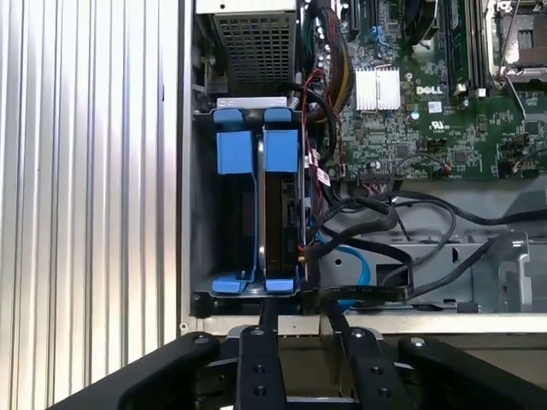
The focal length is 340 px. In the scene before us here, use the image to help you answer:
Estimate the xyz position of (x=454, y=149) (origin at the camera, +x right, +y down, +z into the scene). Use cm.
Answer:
(18.6, -6.2, 34.5)

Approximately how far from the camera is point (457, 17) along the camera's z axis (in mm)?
334

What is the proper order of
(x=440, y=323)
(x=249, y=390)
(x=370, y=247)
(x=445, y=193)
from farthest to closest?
(x=445, y=193), (x=370, y=247), (x=440, y=323), (x=249, y=390)

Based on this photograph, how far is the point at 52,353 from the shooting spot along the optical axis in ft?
1.164

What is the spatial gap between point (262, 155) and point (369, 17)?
9.56 inches

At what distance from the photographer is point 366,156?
0.344m

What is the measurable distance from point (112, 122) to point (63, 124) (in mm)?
55

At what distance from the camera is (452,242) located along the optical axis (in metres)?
0.264

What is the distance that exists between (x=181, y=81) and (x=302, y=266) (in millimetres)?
133

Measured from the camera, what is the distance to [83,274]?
0.362m

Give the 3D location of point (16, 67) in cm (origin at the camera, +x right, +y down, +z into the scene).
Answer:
(-29.5, -16.3, 38.5)

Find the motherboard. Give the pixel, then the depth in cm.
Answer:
(444,94), 34.7 cm

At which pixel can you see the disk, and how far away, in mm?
[280,218], 211 mm

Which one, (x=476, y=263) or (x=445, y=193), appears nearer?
(x=476, y=263)

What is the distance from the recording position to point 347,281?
25.7 cm

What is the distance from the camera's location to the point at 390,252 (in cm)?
22.2

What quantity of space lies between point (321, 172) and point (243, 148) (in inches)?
4.28

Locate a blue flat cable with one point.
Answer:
(365, 272)

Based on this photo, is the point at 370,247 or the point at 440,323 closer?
the point at 440,323

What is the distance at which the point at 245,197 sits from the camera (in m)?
0.347
